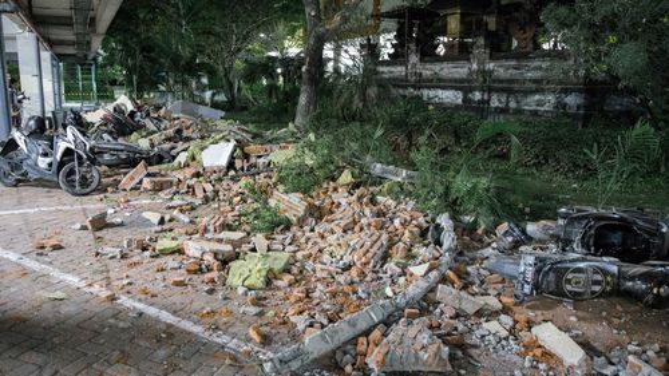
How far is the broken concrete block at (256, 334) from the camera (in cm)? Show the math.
Edge pixels: (251, 325), (263, 344)
True span ≈ 16.5 cm
Span in the image = √((263 − 251)² + (344 − 325)²) = 22 px
Focal length ≈ 530 px
Depth = focal length × true span ÷ span in the image = 530 × 16.5 ÷ 22 = 397.5 cm
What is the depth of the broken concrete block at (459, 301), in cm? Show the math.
Edge pixels: (436, 287), (481, 308)
True span ≈ 40.0 cm
Span in the image = √((481 − 436)² + (308 − 287)²) = 50 px
Depth = focal length × true span ÷ span in the image = 530 × 40.0 ÷ 50 = 424.0 cm
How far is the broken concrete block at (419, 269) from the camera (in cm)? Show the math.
Edge pixels: (408, 270), (430, 265)
True span ≈ 20.1 cm
Span in the image = √((430 − 408)² + (270 − 265)²) = 23 px
Depth = focal length × true span ÷ span in the image = 530 × 20.1 ÷ 23 = 463.2 cm
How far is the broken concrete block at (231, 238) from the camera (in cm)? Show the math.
Edge pixels: (214, 238), (247, 239)
True span ≈ 35.5 cm
Span in the image = √((247 − 214)² + (239 − 238)²) = 33 px
Depth = focal length × true span ÷ span in the image = 530 × 35.5 ÷ 33 = 570.2 cm
